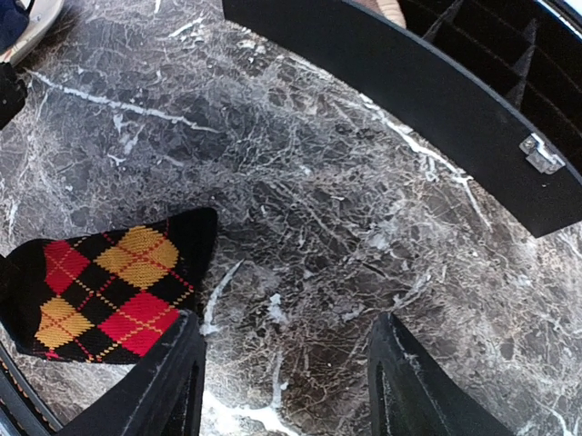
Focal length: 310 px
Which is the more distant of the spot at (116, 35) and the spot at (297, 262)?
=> the spot at (116, 35)
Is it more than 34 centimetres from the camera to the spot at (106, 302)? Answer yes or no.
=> no
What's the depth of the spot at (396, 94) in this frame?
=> 20.8 centimetres
